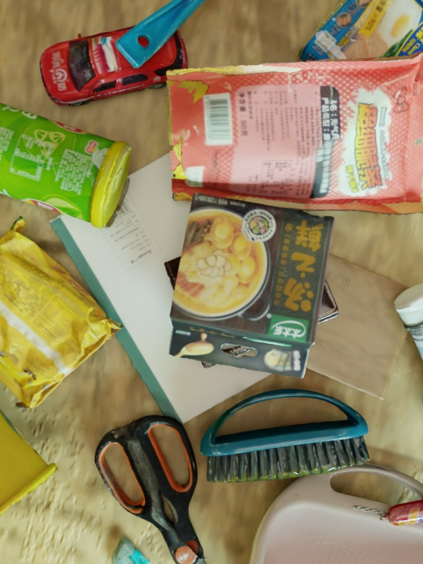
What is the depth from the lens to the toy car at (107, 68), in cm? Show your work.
Edges: (41, 78), (185, 47)
Physical size across the view ≈ 12.0 cm
Size in pixels = √((185 - 41)² + (78 - 47)²) = 147 px
Focal length ≈ 720 px
Depth = focal length × physical size / size in pixels = 720 × 12.0 / 147 = 58.8 cm
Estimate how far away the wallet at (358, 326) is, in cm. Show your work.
Edges: (376, 273), (335, 379)
Physical size across the view ≈ 9.8 cm
Size in pixels = √((376 - 335)² + (379 - 273)²) = 114 px
Depth = focal length × physical size / size in pixels = 720 × 9.8 / 114 = 61.9 cm
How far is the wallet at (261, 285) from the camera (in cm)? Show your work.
Edges: (262, 205), (237, 367)
Physical size across the view ≈ 13.6 cm
Size in pixels = √((262 - 237)² + (367 - 205)²) = 164 px
Depth = focal length × physical size / size in pixels = 720 × 13.6 / 164 = 59.7 cm
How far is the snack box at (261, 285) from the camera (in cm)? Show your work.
Edges: (264, 205), (237, 368)
Physical size across the view ≈ 13.0 cm
Size in pixels = √((264 - 237)² + (368 - 205)²) = 165 px
Depth = focal length × physical size / size in pixels = 720 × 13.0 / 165 = 56.7 cm
